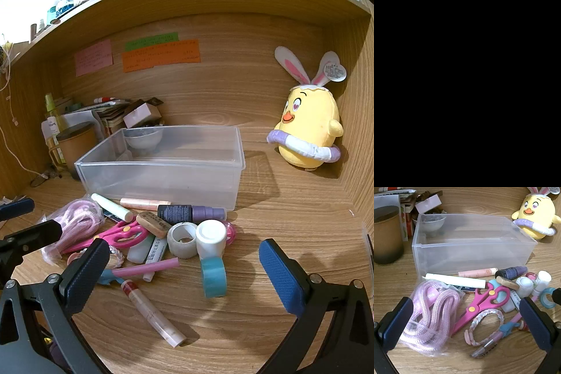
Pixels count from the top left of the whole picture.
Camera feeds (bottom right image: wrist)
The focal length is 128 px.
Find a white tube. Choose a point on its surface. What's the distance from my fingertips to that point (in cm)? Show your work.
Where the fingertips would meet: pixel (466, 295), depth: about 13.1 cm
White tube: pixel (456, 281), depth: about 21.6 cm
Forward = object depth - fingertip depth = 21.6 - 13.1 = 8.5 cm
Right of the fingertips: about -1.7 cm
Down from the fingertips: about -0.3 cm
Total distance = sqrt(forward^2 + right^2 + down^2) = sqrt(8.5^2 + (-1.7)^2 + (-0.3)^2) = 8.7 cm
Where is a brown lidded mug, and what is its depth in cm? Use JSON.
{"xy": [383, 235], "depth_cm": 21.1}
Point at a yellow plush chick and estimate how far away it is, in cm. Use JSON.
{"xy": [537, 216], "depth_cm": 36.5}
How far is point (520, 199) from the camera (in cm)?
45.5
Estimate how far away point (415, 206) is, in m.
0.33
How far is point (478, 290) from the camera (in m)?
0.22
